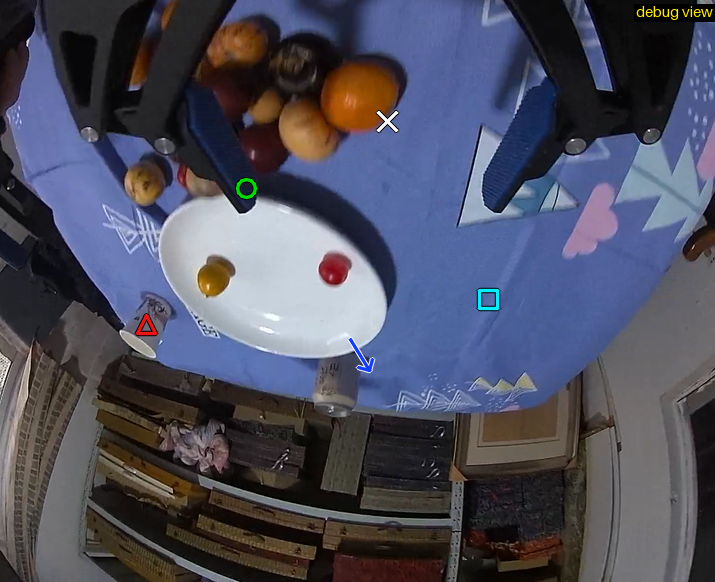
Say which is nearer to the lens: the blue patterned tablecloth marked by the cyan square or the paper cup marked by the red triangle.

That would be the blue patterned tablecloth.

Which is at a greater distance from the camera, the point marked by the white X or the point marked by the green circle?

The more distant is the point marked by the white X.

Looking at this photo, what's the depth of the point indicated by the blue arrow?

Close to 47.7 cm.

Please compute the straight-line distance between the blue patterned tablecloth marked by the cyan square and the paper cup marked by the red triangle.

Best guess: 46.9 cm.

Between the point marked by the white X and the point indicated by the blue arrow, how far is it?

Estimated: 38.1 cm.

